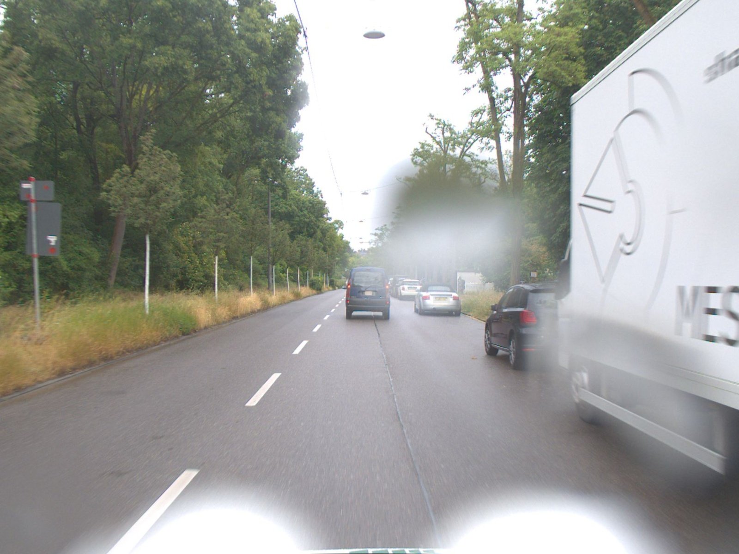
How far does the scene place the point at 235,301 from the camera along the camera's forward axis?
98.7 feet

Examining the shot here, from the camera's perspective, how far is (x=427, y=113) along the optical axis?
52010 millimetres

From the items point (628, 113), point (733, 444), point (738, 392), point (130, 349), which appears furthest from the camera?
point (130, 349)

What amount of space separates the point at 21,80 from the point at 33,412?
441 cm

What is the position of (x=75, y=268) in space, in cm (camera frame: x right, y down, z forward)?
(-1242, -32, 3156)

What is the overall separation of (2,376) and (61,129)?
31.7 meters

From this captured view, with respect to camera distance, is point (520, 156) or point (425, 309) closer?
point (520, 156)

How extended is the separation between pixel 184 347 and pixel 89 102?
29067 mm

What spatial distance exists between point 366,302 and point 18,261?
13374 mm

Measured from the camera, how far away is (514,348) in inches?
497

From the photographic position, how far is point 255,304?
32.7 metres

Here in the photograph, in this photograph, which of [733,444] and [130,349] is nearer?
[733,444]

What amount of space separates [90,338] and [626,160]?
1031 cm

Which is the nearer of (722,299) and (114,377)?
(722,299)

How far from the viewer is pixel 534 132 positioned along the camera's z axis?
1270 inches

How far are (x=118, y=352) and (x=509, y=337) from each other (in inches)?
291

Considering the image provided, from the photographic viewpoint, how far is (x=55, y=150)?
38.5 meters

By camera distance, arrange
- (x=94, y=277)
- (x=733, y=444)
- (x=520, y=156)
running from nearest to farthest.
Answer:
(x=733, y=444) < (x=520, y=156) < (x=94, y=277)

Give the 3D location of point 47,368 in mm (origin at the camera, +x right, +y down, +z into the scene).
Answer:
(-4982, 1355, 11557)

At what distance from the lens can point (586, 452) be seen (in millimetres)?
6723

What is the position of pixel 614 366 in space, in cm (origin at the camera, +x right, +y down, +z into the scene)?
(224, 78, 684)

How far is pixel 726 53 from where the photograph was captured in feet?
14.9

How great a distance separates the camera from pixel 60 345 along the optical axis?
12453 millimetres
